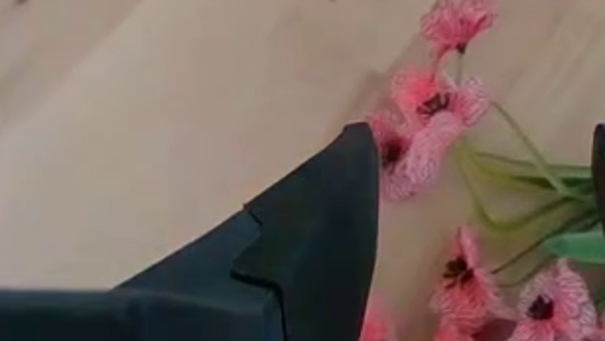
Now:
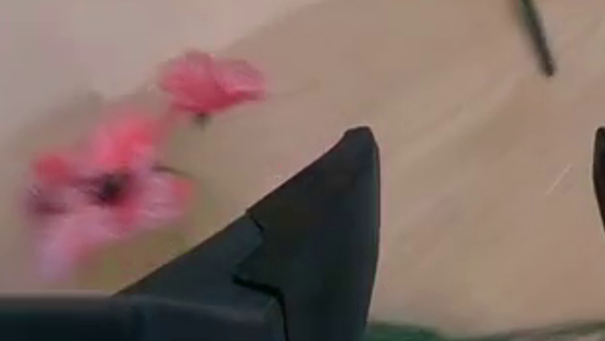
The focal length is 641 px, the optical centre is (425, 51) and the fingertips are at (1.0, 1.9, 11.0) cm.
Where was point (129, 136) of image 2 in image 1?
[416, 82]
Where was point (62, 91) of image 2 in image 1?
[353, 77]
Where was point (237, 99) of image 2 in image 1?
[478, 25]
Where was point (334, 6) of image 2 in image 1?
out of view
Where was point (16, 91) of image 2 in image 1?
[325, 87]
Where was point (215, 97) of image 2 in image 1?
[464, 30]
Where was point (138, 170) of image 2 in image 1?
[452, 83]
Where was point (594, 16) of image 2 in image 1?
out of view
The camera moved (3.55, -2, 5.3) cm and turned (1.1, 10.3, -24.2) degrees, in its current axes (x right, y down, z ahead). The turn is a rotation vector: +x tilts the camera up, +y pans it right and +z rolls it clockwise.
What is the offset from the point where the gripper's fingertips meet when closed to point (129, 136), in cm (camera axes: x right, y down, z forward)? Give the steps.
Match in image 1: (416, 82)
Lens distortion: small
Without the rotation = (416, 82) rotated by (-1.1, -10.3, 24.2) degrees = (288, 64)
Disparity in x = 288 - 129 = 159 px
Pixels from centre = 288 - 425 = -137 px
Depth = (focal length · move right - pixels from centre · move ahead) / disparity = (641 · 3.55 - (-137) · 5.3) / 159 = (2275.55 - (-726.1)) / 159 = 3001.65 / 159 = 18.9 cm
Right of the camera = (x - centre x) · depth / focal length = (129 - 425) · 18.9 / 641 = -8.7 cm
Down from the camera = (y - centre y) · depth / focal length = (136 - 51) · 18.9 / 641 = 2.5 cm
Offset = (right, down, depth) - fingertips = (-8.7, 2.5, 18.9) - (1.0, 1.9, 11.0) = (-9.7, 0.6, 7.9) cm
Between the fingers? no
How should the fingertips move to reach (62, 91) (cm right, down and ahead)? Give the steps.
Match in image 1: (353, 77)
Lens distortion: small
Without the rotation = (353, 77) rotated by (-1.1, -10.3, 24.2) degrees = (229, 33)
Disparity in x = 229 - 62 = 167 px
Pixels from centre = 229 - 425 = -196 px
Depth = (focal length · move right - pixels from centre · move ahead) / disparity = (641 · 3.55 - (-196) · 5.3) / 167 = (2275.55 - (-1038.8)) / 167 = 3314.35 / 167 = 19.8 cm
Right of the camera = (x - centre x) · depth / focal length = (62 - 425) · 19.8 / 641 = -11.2 cm
Down from the camera = (y - centre y) · depth / focal length = (91 - 51) · 19.8 / 641 = 1.2 cm
Offset = (right, down, depth) - fingertips = (-11.2, 1.2, 19.8) - (1.0, 1.9, 11.0) = (-12.2, -0.7, 8.8) cm
Between the fingers? no
